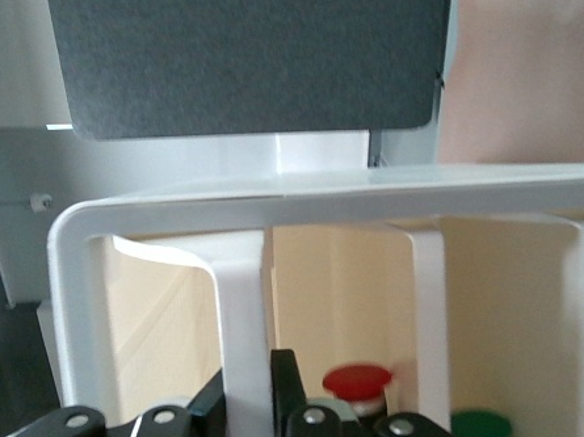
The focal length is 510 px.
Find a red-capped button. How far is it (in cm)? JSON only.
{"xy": [354, 382], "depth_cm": 27.7}
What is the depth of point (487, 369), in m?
0.294
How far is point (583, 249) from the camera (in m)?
0.199
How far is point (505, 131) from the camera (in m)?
0.462
